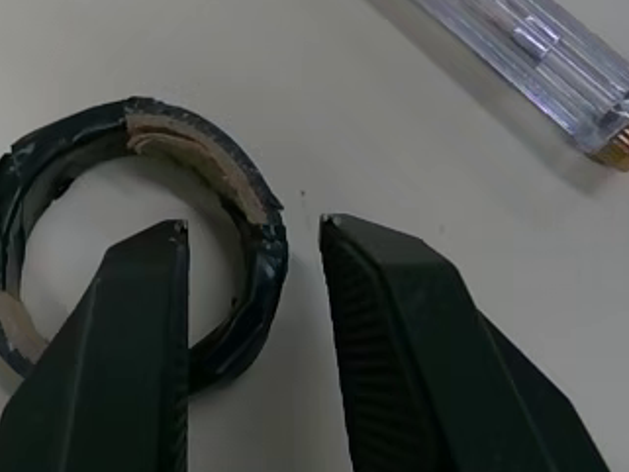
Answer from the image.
Say the depth of the point at (75, 118). In cm, please.
10.4
Say the depth of the point at (524, 390). In cm, please.
7.0
Say the depth of the point at (120, 220). In cm, please.
10.8
Say the depth of the point at (287, 46). In cm, please.
11.9
Say the depth of the point at (561, 273). In cm, please.
11.6
